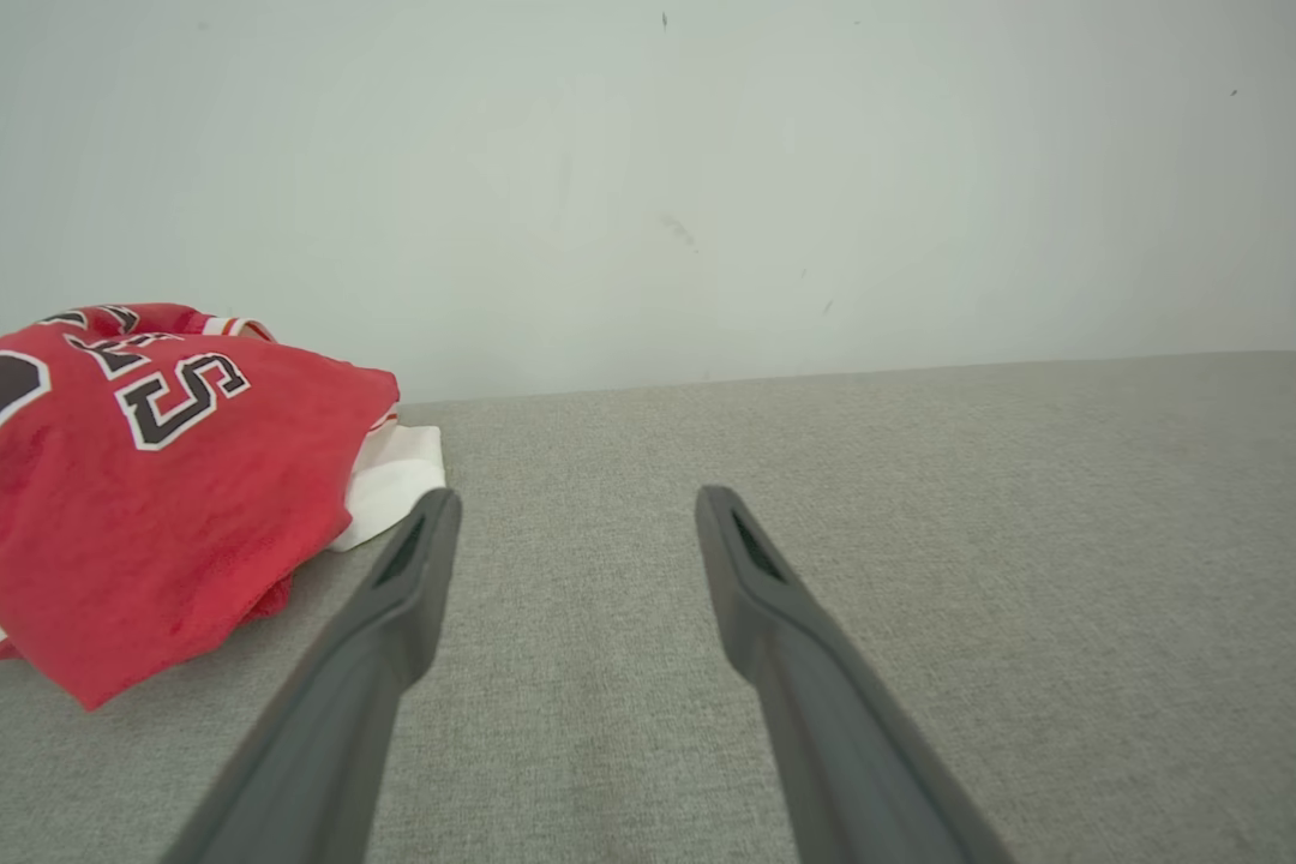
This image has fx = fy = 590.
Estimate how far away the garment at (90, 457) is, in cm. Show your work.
Physical size ≈ 12.5 cm
Edges: (17, 331), (203, 652)
Size in pixels = √((203 − 17)² + (652 − 331)²) = 371 px
Depth = focal length × physical size ÷ size in pixels = 590 × 12.5 ÷ 371 = 19.9 cm
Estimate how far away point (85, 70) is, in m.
0.46
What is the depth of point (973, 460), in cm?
31.6
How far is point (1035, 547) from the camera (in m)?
0.26
